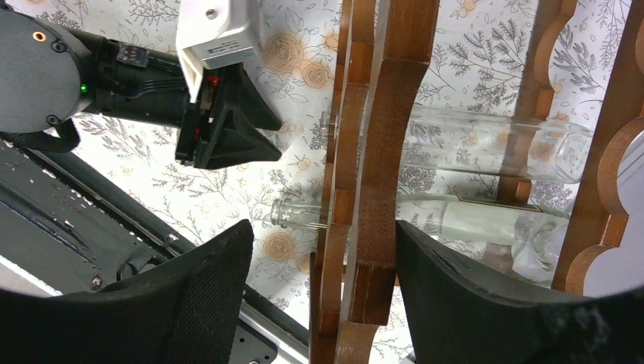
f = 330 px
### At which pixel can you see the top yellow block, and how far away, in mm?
I'd need a view that shows the top yellow block, and this one doesn't.

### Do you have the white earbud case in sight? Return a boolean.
False

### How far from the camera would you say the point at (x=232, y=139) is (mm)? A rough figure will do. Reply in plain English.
Estimated at 285 mm.

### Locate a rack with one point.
(x=379, y=152)

